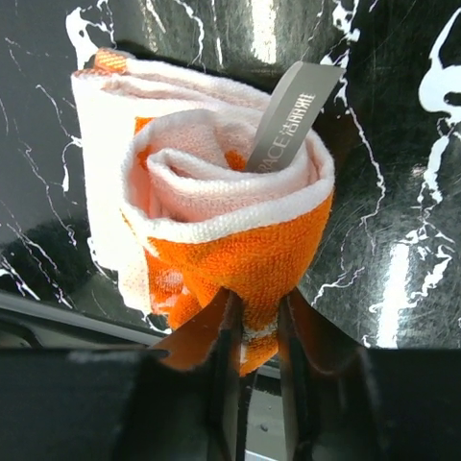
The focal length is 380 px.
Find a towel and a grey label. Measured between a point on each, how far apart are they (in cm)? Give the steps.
Towel: at (186, 225), depth: about 9.8 cm
Grey label: at (305, 85), depth: about 12.0 cm
Offset across the image: about 5.6 cm
Depth offset = 12.0 - 9.8 = 2.2 cm
Straight-line distance = sqrt(offset across the image^2 + depth offset^2) = sqrt(5.6^2 + 2.2^2) = 6.0 cm
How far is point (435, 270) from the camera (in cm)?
15.7
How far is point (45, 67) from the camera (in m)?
0.156
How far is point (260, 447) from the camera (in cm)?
34.0
